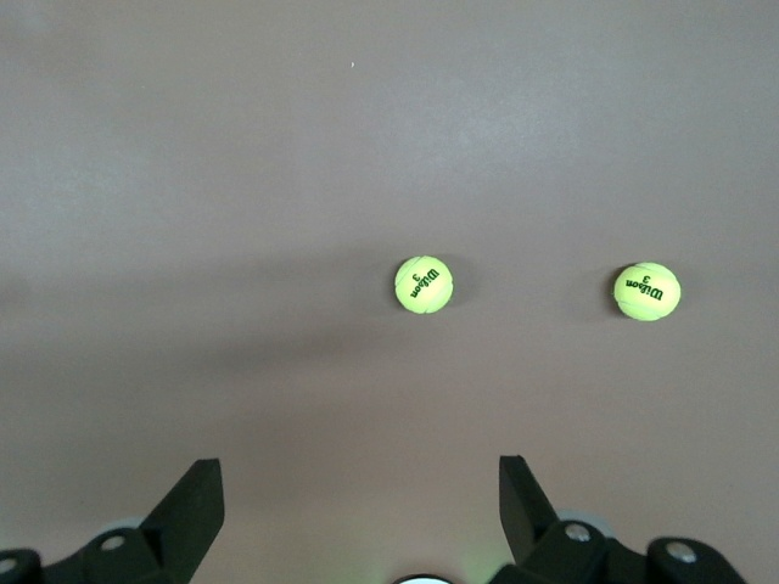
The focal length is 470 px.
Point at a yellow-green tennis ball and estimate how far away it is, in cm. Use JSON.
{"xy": [422, 279], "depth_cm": 53.1}
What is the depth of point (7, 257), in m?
0.599
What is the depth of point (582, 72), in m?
0.531
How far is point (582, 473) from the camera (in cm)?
64.5
